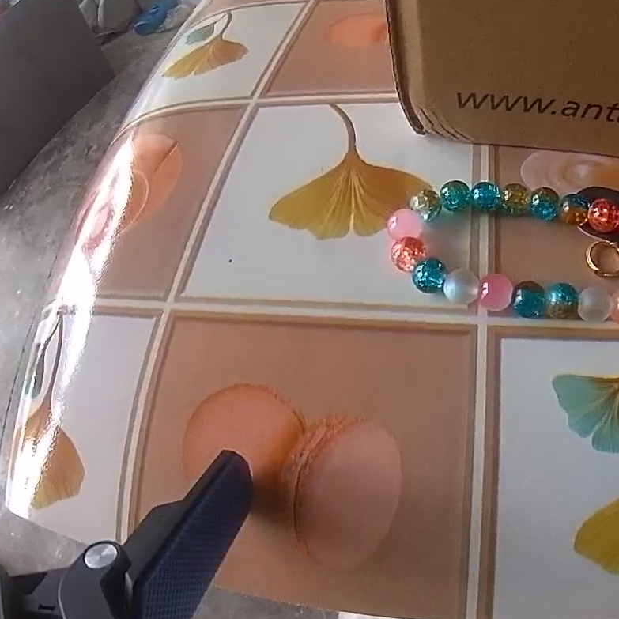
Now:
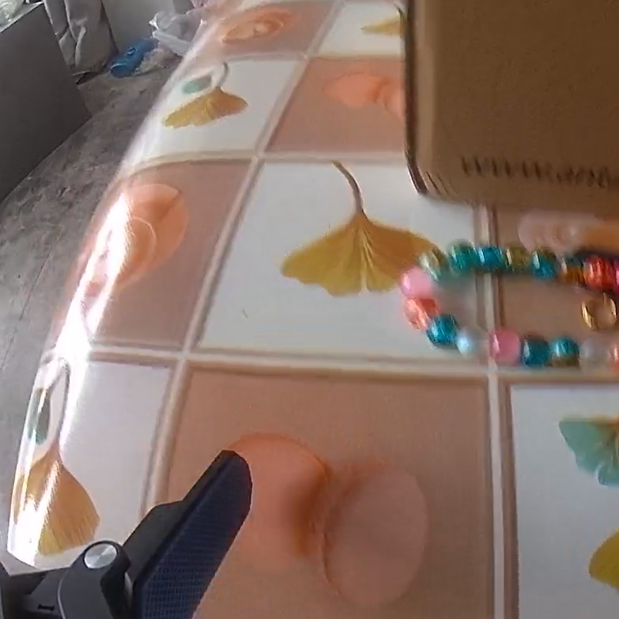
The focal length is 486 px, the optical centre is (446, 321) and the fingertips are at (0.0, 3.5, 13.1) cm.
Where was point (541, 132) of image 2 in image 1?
[542, 62]
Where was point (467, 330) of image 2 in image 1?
[456, 274]
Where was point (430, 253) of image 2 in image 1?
[422, 193]
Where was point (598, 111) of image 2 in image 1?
[602, 39]
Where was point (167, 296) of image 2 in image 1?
[157, 245]
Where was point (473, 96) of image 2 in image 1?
[462, 24]
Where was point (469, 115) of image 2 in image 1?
[461, 44]
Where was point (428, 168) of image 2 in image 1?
[421, 103]
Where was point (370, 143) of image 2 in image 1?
[369, 83]
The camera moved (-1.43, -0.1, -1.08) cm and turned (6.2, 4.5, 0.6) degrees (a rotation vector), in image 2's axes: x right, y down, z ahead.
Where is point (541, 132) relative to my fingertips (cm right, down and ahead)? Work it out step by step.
Same point in image 1: (542, 62)
Lens distortion: significant, but it mostly cancels in the depth
Corrected for the turn = (542, 62) rotated by (-6.2, -4.5, -0.6) degrees = (497, 128)
Disparity in x = 497 - 541 = -44 px
Pixels from centre = 497 - 446 = 51 px
Depth = (focal length · move right - pixels from centre · move ahead) / disparity = (486 · (-1.43) - 51 · (-1.08)) / (-44) = (-694.98 - (-55.08)) / (-44) = -639.9 / (-44) = 14.5 cm
Right of the camera ≈ 3.0 cm
Down from the camera ≈ -6.0 cm
From the fingertips = (right, down, depth) - fingertips = (3.0, -6.0, 14.5) - (0.0, 3.5, 13.1) = (3.0, -9.5, 1.4) cm
Would the fingertips close on that exact spot? no
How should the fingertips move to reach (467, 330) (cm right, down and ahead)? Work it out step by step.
Same point in image 1: (456, 274)
Lens distortion: small
Corrected for the turn = (456, 274) rotated by (-6.2, -4.5, -0.6) degrees = (418, 327)
Disparity in x = 418 - 467 = -49 px
Pixels from centre = 418 - 446 = -28 px
Depth = (focal length · move right - pixels from centre · move ahead) / disparity = (486 · (-1.43) - (-28) · (-1.08)) / (-49) = (-694.98 - 30.24) / (-49) = -725.22 / (-49) = 14.8 cm
Right of the camera = (x - centre x) · depth / focal length = (467 - 446) · 14.8 / 486 = 0.6 cm
Down from the camera = (y - centre y) · depth / focal length = (330 - 321) · 14.8 / 486 = 0.3 cm
From the fingertips = (right, down, depth) - fingertips = (0.6, 0.3, 14.8) - (0.0, 3.5, 13.1) = (0.6, -3.2, 1.7) cm
Would the fingertips close on that exact spot? no
